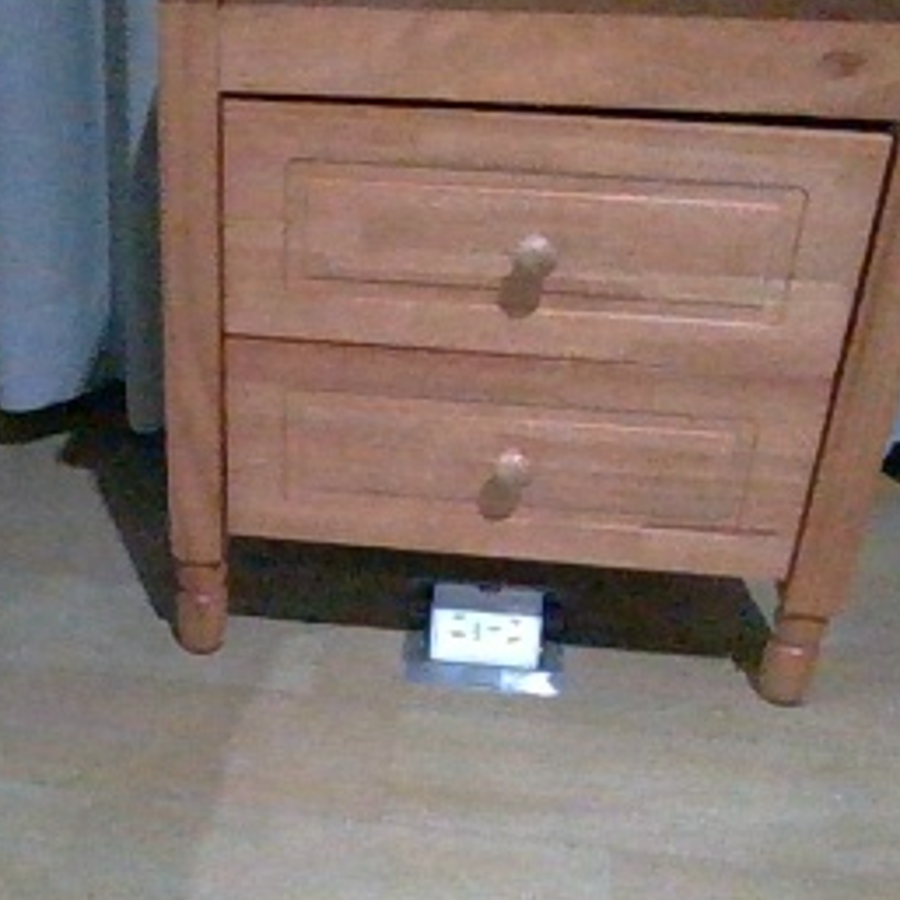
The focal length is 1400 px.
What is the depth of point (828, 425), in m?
0.835
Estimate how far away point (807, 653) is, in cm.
94.4
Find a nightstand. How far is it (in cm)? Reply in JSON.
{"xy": [558, 194], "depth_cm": 79.4}
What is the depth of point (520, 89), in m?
0.762
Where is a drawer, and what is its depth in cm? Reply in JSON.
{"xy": [698, 246], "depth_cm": 79.3}
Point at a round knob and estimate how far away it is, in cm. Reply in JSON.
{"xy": [513, 467], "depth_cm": 87.6}
